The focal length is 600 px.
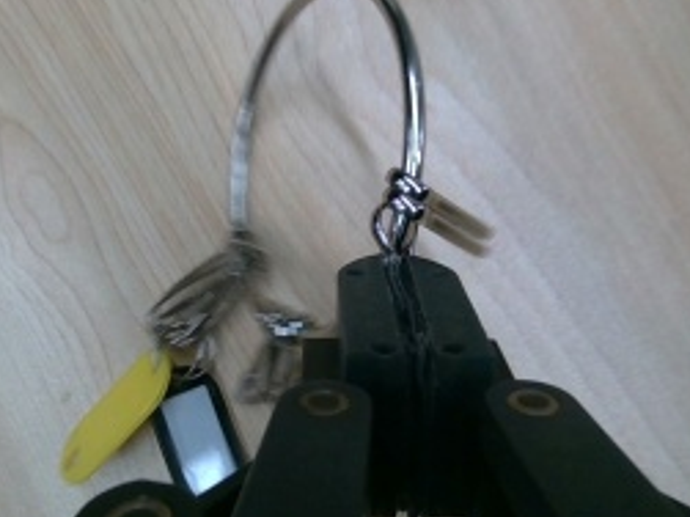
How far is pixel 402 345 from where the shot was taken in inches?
3.45

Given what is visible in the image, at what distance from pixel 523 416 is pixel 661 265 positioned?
0.399ft

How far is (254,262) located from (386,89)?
6.4 centimetres

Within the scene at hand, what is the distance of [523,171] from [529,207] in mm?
10

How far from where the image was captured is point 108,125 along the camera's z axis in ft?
0.597

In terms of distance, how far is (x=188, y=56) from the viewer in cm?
18.2

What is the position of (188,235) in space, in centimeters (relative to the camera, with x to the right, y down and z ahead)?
(-4.7, -0.7, 17.9)

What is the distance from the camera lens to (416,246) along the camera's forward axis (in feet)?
0.576

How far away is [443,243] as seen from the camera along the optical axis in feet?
0.573

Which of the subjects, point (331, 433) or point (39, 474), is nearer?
point (331, 433)

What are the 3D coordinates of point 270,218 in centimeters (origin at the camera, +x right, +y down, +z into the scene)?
(-2.2, -1.2, 17.8)

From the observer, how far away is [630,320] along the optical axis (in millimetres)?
170

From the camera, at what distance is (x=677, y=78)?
0.562ft

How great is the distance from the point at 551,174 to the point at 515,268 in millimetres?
29

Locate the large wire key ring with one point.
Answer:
(331,114)

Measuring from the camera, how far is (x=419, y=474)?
8.4 centimetres

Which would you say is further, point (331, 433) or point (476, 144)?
point (476, 144)
